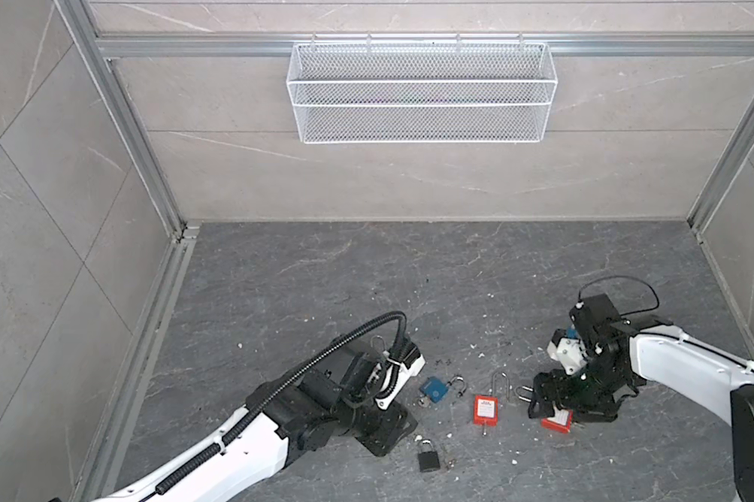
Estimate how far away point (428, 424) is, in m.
0.94
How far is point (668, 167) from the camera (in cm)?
115.4
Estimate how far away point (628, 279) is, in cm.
114.2
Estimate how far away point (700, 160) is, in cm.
116.9
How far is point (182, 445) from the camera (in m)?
0.91
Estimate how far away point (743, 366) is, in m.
0.54
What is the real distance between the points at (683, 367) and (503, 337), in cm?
46.7
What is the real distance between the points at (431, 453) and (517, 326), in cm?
30.5
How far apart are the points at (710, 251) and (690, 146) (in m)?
0.27
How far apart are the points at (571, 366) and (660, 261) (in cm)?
44.9
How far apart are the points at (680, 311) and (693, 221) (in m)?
0.28
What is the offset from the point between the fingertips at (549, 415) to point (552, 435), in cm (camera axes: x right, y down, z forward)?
0.4, 3.3, 0.3
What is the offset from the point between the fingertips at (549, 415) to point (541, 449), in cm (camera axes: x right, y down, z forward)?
-1.6, 5.3, -1.0
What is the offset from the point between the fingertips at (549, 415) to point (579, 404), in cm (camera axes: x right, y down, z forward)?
2.1, -4.2, -9.3
